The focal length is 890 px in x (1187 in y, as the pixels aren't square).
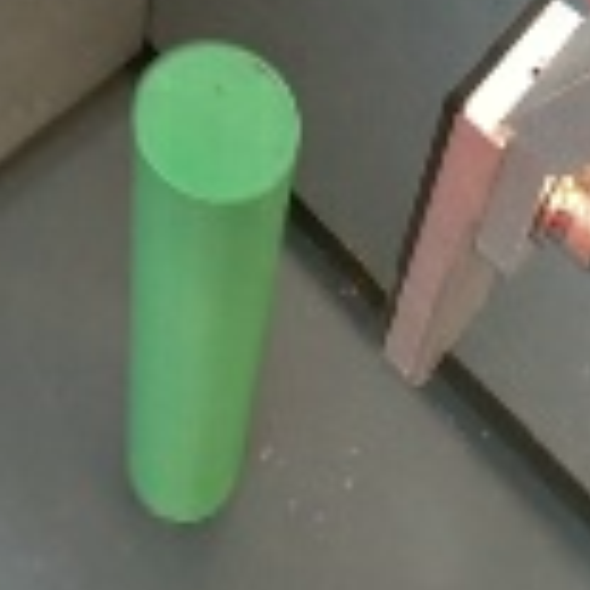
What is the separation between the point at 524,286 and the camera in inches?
10.29

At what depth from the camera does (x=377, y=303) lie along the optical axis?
0.283m

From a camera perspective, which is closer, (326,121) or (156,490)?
(156,490)

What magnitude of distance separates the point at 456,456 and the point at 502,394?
1.9 centimetres

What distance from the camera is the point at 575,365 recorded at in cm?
25.6

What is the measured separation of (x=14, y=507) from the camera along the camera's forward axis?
0.233 m

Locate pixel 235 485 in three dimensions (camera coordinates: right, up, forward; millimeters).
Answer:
(-17, -39, 245)

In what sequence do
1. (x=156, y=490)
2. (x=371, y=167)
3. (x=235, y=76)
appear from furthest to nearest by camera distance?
(x=371, y=167) > (x=156, y=490) > (x=235, y=76)

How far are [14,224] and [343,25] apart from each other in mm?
115

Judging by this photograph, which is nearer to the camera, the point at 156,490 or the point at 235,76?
the point at 235,76

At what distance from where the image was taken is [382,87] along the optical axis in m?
0.278

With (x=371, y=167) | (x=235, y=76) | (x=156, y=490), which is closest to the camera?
(x=235, y=76)

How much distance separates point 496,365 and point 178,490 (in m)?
0.096

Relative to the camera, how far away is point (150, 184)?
0.547ft

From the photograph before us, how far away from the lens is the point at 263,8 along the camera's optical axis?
0.294 meters

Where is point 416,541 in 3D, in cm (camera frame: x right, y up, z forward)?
(3.2, -5.1, 25.1)

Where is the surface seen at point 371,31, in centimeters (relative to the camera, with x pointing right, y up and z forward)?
(2.3, 6.1, 28.1)

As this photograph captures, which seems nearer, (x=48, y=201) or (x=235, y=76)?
(x=235, y=76)

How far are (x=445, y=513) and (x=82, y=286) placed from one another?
11.8cm

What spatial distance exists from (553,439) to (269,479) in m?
0.078

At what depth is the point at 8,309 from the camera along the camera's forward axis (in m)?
0.262

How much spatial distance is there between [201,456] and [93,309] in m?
0.069

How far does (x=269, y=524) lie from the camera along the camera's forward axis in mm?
245
